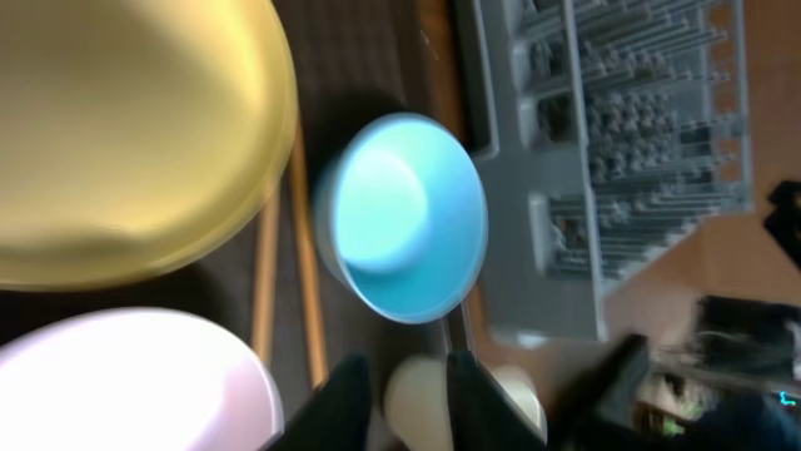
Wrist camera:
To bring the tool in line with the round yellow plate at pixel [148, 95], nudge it left.
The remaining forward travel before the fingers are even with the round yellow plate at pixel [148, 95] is 130 mm.
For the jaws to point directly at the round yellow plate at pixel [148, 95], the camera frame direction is up.
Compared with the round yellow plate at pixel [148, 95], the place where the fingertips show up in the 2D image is lower.
